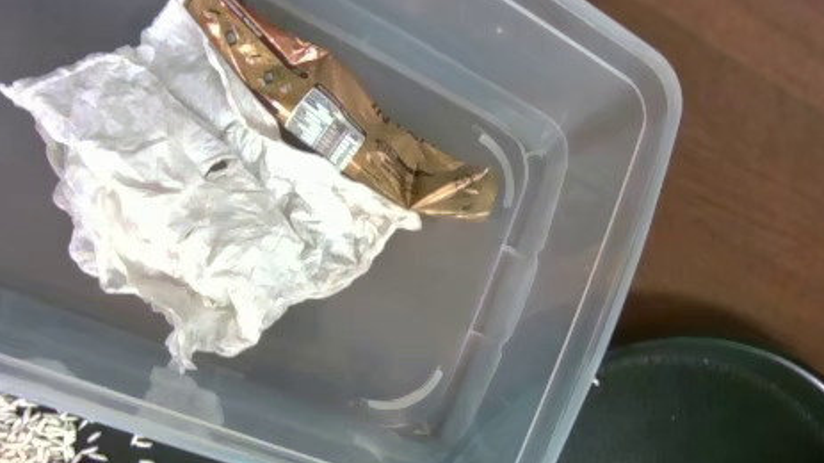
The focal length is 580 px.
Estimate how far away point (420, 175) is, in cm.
26.2
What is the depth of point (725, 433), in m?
0.349
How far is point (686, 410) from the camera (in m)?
0.340
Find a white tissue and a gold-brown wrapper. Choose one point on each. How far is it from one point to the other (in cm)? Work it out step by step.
White tissue: at (228, 228), depth ≈ 22.6 cm
Gold-brown wrapper: at (308, 89), depth ≈ 24.2 cm
Offset across the image ≈ 6.6 cm
Depth offset = 24.2 - 22.6 = 1.6 cm
Total distance = √(offset across the image² + depth offset²) = √(6.6² + 1.6²) = 6.8 cm
